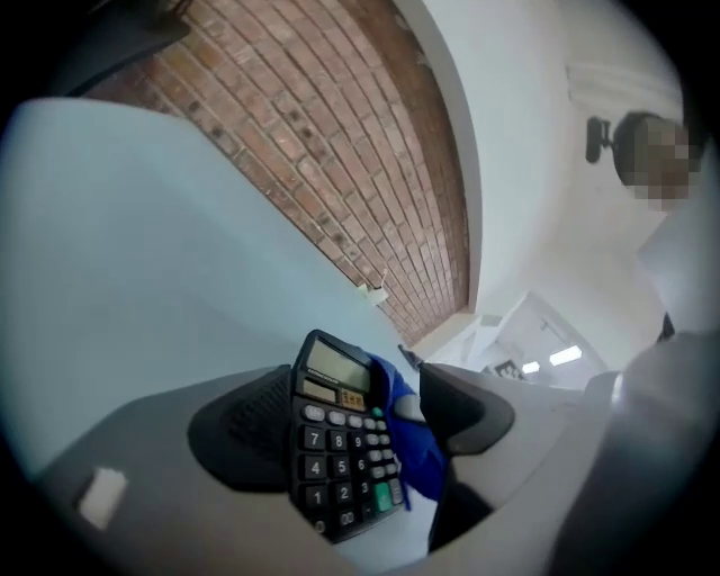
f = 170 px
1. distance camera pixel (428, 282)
~106.0 centimeters
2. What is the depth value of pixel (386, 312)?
~106.3 centimeters
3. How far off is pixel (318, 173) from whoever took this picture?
~45.4 centimeters
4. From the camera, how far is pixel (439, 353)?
~168.0 centimeters
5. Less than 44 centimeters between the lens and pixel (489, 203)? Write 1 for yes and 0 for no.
0
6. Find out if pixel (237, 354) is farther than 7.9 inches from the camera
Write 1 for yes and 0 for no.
0
